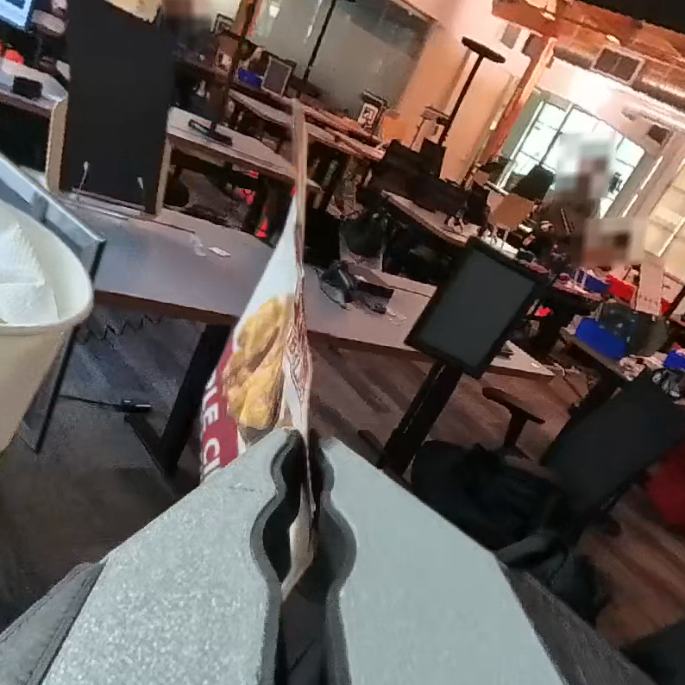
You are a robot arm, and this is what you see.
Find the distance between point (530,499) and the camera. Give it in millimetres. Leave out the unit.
2083
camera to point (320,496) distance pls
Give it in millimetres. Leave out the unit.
121
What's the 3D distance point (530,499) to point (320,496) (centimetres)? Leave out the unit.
209.7
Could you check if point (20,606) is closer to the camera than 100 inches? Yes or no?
yes
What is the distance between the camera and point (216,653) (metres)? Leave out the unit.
0.075
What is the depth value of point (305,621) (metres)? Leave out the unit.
2.036
